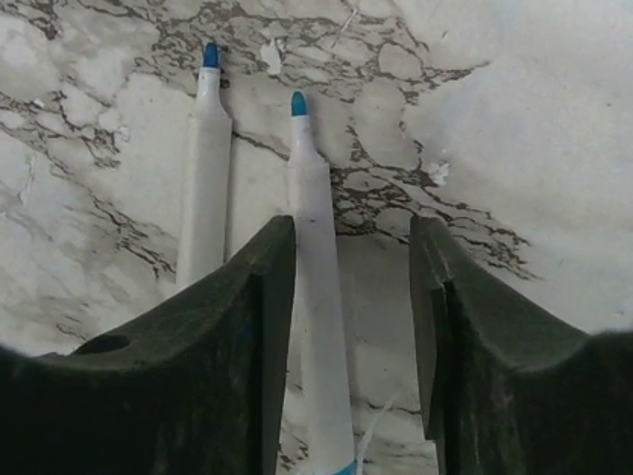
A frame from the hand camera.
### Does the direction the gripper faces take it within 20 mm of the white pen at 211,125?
no

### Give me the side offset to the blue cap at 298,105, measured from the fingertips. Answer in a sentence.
Lining my fingers up with the blue cap at 298,105 takes a sideways move of 15 mm left.

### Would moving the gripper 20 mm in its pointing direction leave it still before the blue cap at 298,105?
yes

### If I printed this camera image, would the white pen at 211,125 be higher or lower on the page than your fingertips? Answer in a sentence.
In the camera image, the white pen at 211,125 appears higher than the fingertips.

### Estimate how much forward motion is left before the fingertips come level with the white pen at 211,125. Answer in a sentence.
Moving straight along its axis, the tool tip reaches the level of the white pen at 211,125 after 29 mm.

